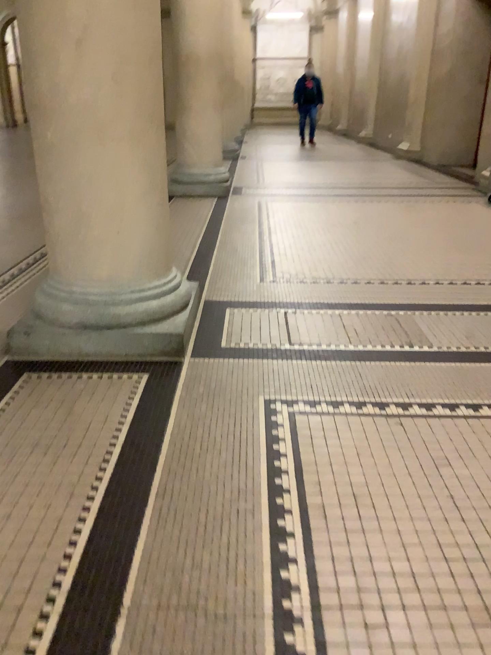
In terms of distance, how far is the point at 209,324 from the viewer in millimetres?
2578

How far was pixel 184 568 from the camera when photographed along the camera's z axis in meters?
1.23

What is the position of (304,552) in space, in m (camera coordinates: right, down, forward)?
(0.14, 0.55, 1.28)

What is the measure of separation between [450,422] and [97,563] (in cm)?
120

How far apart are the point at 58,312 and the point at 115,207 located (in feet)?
1.64

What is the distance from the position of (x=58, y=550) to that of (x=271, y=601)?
1.68 ft

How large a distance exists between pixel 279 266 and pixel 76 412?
1.97m

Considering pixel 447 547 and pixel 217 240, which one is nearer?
pixel 447 547

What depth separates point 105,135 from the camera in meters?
2.03

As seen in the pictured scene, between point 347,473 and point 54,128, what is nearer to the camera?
point 347,473

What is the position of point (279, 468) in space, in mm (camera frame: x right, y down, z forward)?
(99, 428, 1578)

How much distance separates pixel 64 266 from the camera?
2.26m

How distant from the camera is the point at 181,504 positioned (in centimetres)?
143

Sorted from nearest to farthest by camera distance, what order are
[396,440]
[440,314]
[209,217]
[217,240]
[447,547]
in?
[447,547], [396,440], [440,314], [217,240], [209,217]

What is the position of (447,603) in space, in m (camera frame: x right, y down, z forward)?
(0.43, 0.61, 1.16)

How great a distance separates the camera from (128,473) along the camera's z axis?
155 centimetres

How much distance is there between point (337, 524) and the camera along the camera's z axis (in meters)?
1.37

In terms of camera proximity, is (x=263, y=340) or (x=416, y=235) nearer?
(x=263, y=340)

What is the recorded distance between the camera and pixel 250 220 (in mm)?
4672

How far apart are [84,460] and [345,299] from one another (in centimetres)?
177

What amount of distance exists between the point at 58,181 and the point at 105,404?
88cm

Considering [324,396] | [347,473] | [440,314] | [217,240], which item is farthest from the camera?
[217,240]

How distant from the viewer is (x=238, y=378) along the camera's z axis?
2.08 metres
